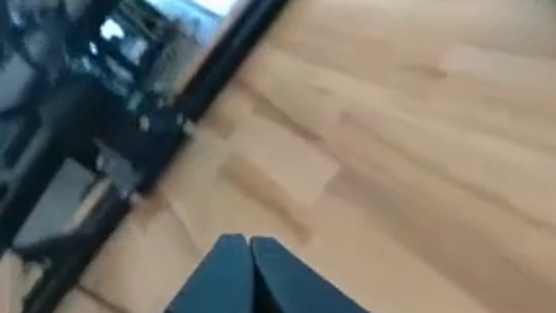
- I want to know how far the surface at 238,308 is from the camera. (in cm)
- 7.7 centimeters.
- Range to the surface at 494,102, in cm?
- 41.1 centimeters.
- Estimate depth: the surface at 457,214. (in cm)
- 38.0 centimeters.
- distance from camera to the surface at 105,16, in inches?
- 47.2 inches.
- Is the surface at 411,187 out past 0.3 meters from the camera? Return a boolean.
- True
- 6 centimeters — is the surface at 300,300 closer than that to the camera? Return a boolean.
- False
